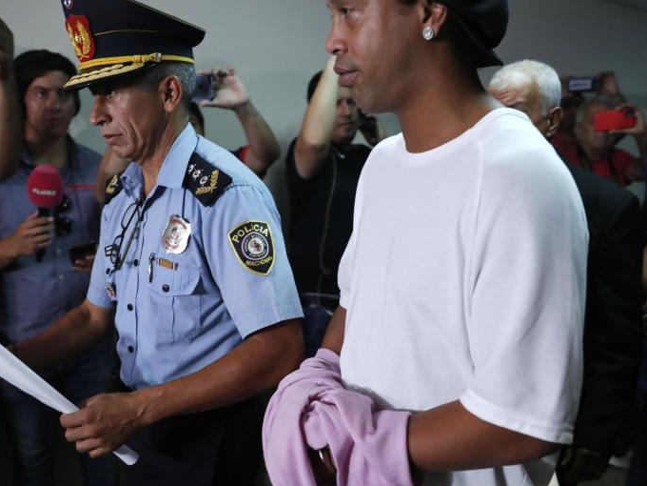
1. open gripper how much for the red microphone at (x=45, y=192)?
0.09 m
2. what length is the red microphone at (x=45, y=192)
0.23 m
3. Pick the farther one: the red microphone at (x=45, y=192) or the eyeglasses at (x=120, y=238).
The red microphone
